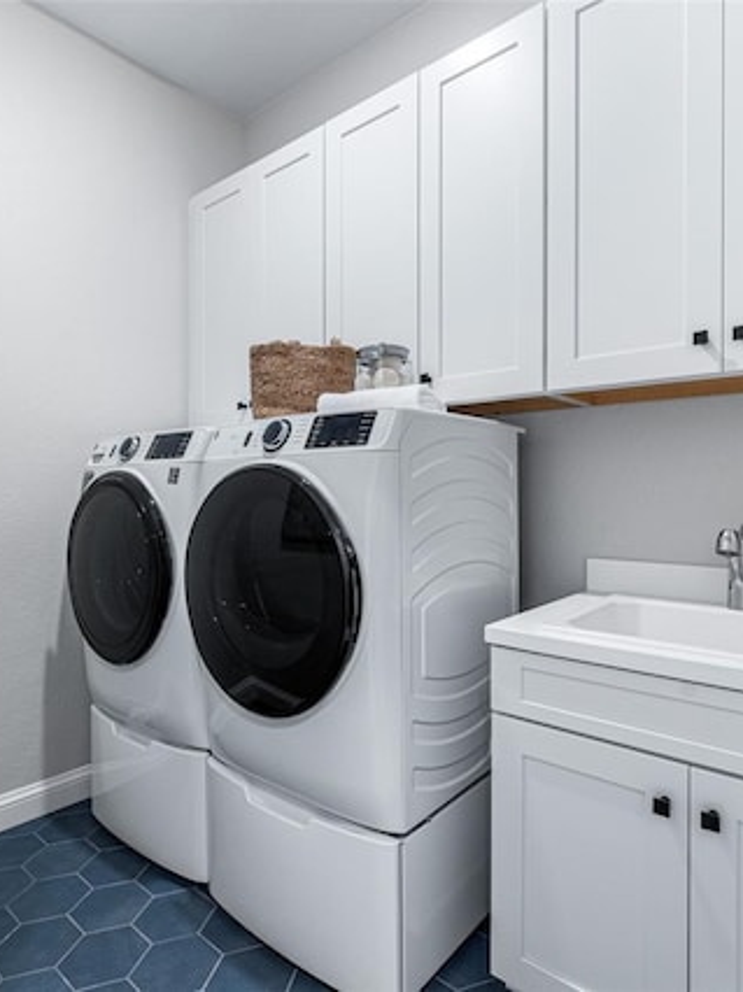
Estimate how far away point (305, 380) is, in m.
1.90
